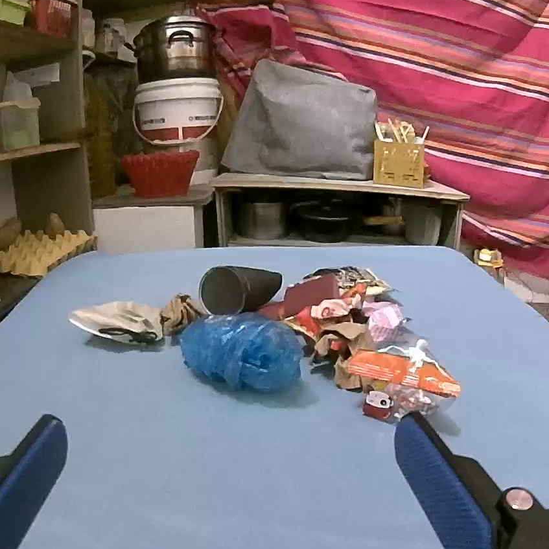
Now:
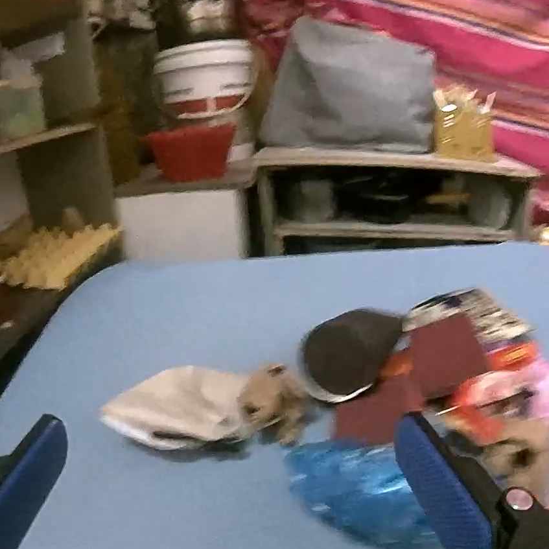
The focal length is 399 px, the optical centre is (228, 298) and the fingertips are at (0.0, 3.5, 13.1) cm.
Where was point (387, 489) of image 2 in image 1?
[227, 335]
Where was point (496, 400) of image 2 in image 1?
[332, 316]
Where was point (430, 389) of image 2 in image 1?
[289, 313]
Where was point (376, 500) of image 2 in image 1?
[219, 342]
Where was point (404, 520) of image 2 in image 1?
[235, 359]
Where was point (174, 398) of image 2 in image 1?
[117, 313]
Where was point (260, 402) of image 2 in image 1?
[171, 314]
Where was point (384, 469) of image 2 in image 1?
[226, 327]
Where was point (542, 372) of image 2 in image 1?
[379, 307]
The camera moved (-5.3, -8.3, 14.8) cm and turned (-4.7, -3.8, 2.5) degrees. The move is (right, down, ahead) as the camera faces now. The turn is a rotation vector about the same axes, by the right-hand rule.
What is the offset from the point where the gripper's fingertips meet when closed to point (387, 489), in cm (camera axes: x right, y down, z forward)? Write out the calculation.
Match in image 1: (227, 335)
Lens distortion: too large to triangulate
Depth ≈ 15.5 cm
Right of the camera ≈ 7.2 cm
Down from the camera ≈ 8.6 cm
Offset = (right, down, depth) - fingertips = (7.2, 8.6, 15.5) - (0.0, 3.5, 13.1) = (7.2, 5.1, 2.4) cm
Between the fingers? no
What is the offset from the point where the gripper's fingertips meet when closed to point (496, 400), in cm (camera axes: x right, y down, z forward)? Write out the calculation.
Match in image 1: (332, 316)
Lens distortion: too large to triangulate
Depth ≈ 20.9 cm
Right of the camera ≈ 17.3 cm
Down from the camera ≈ 6.6 cm
Offset = (right, down, depth) - fingertips = (17.3, 6.6, 20.9) - (0.0, 3.5, 13.1) = (17.3, 3.1, 7.8) cm
Between the fingers? no
